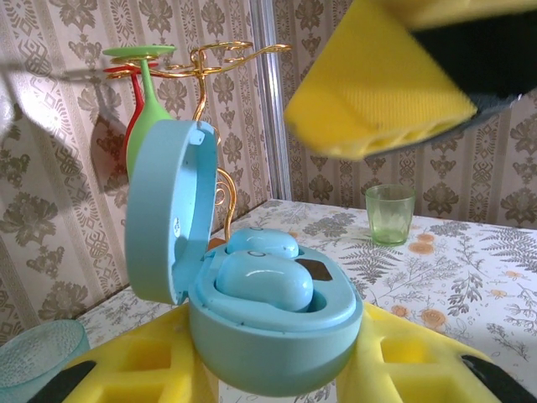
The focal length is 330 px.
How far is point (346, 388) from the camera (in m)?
0.069
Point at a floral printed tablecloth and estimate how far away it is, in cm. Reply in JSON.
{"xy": [478, 285], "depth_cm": 44.5}
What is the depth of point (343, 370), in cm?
7.3
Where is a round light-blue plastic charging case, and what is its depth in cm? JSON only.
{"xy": [268, 353], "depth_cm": 5.7}
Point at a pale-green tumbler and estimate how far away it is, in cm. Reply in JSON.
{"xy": [389, 214], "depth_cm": 54.4}
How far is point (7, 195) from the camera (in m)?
0.410
